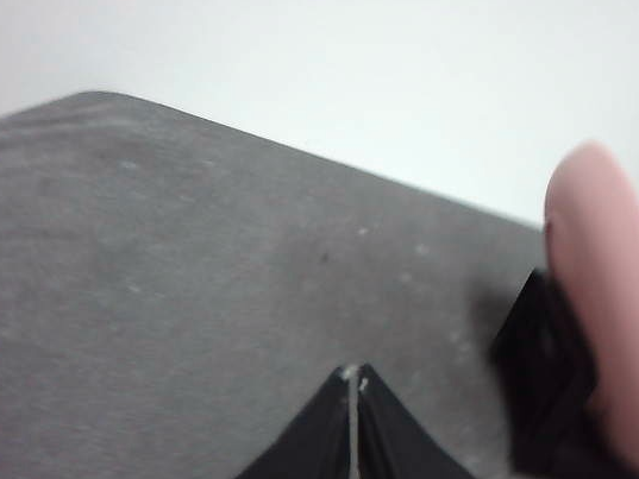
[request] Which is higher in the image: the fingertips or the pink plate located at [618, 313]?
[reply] The pink plate located at [618, 313] is higher in the image.
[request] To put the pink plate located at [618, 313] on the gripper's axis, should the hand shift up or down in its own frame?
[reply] It's down.
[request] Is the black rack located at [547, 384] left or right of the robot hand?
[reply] Easy: right.
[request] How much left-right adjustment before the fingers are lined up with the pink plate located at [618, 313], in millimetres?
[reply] 124 millimetres right or so.
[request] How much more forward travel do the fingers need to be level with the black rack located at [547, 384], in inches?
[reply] 6.8 inches in the pointing direction.
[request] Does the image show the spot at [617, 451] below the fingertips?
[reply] Yes.
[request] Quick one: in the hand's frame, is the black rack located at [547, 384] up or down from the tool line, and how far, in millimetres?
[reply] It's 117 millimetres down.
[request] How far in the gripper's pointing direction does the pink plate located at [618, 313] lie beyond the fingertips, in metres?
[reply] The pink plate located at [618, 313]: 0.126 metres.
